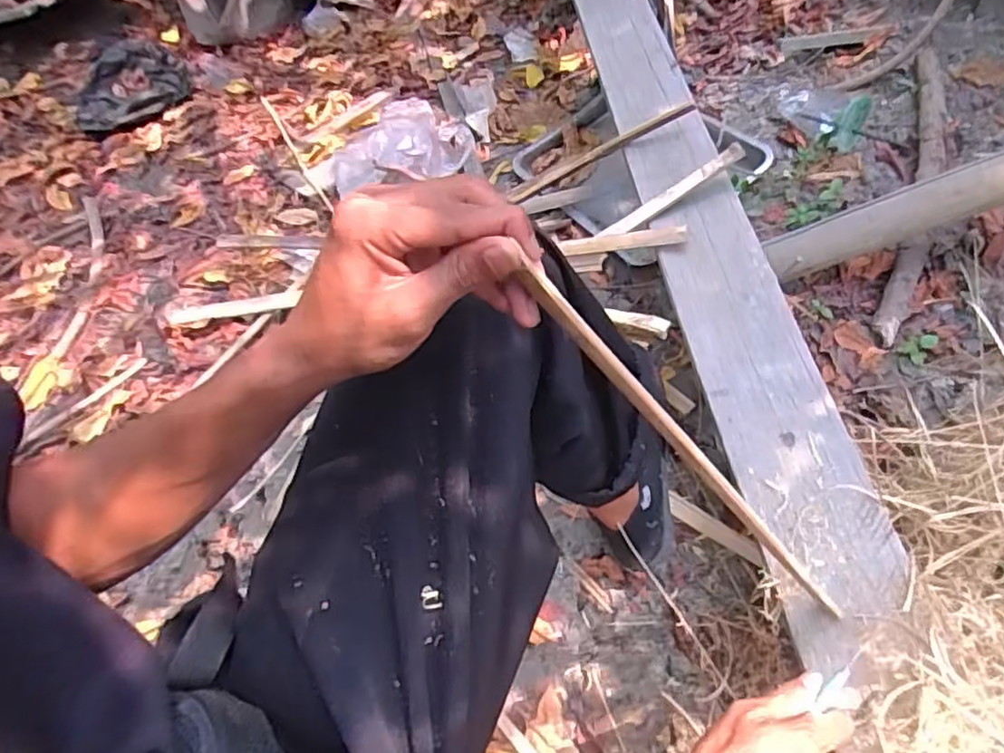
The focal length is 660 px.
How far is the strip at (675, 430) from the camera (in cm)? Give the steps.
Edges: (522, 268), (832, 615)
Actual span ≈ 27.9 cm
Apparent span = √((832 - 522)² + (615 - 268)²) = 465 px
Distance = focal length · actual span / apparent span = 660 · 27.9 / 465 = 39.6 cm
